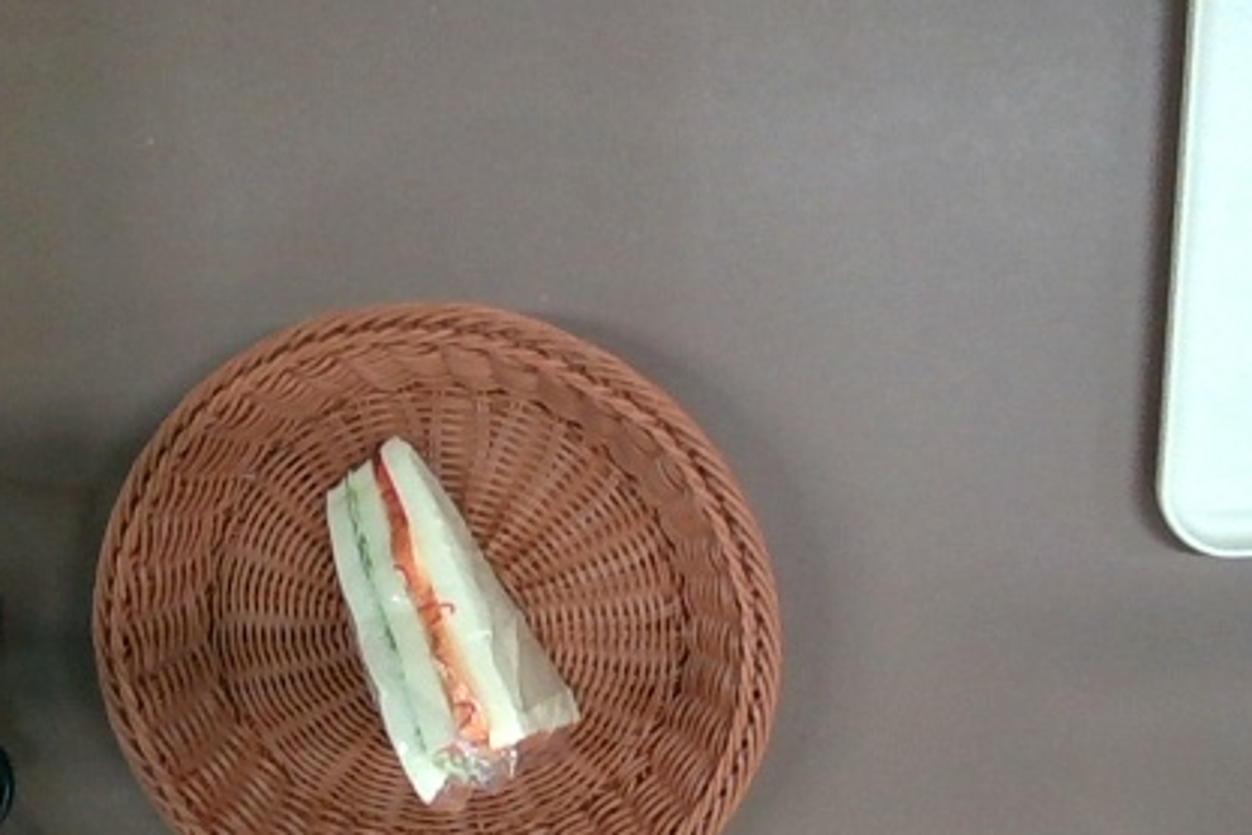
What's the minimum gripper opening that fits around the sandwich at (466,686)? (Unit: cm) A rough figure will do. roughly 6 cm
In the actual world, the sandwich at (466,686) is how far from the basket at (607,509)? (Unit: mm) roughly 123 mm
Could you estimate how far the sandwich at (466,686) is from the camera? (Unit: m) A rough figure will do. roughly 0.43 m
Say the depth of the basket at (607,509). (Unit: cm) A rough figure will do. roughly 51 cm
